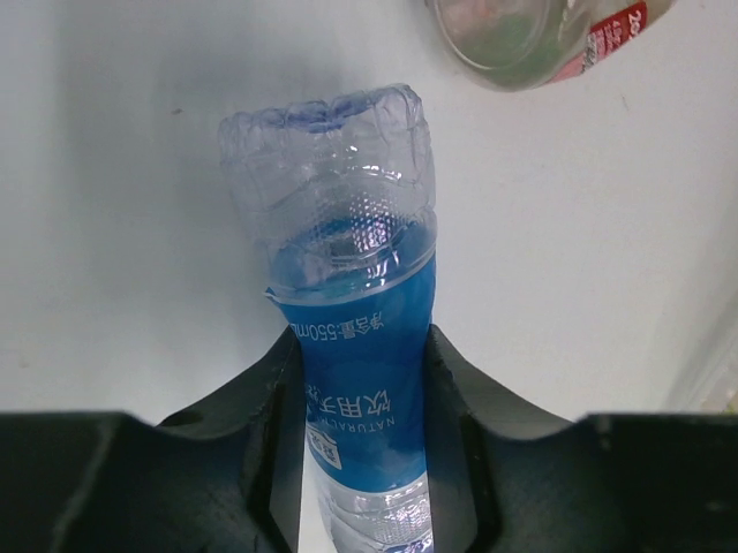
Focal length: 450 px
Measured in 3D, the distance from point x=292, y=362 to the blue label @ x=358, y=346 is 1.8cm.
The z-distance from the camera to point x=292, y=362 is 11.1cm.
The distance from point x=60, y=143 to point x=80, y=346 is 6.8cm.
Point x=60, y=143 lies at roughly 13.6cm from the camera.
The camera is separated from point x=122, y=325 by 15.9cm.
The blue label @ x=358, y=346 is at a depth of 11.8cm.
